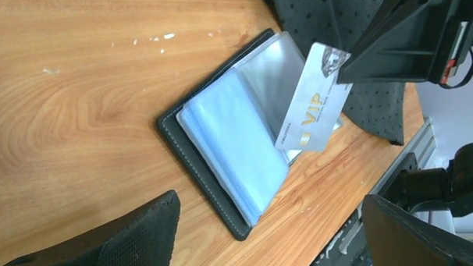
Prompt: Can you tell how far the card holder @ [176, 137] is from the camera?
1: 42.2 centimeters 2: 20.2 centimeters
Response: 2

Prompt: Does the extended centerline of the gripper come within 4 centimeters of the card holder @ [176, 137]?
1: No 2: Yes
Response: 1

Prompt: how far forward along the tool axis is the pale credit card relative to the finger tips
1: 22.4 centimeters 2: 12.5 centimeters
Response: 2

Prompt: left or right for the pale credit card
1: left 2: right
Response: 2

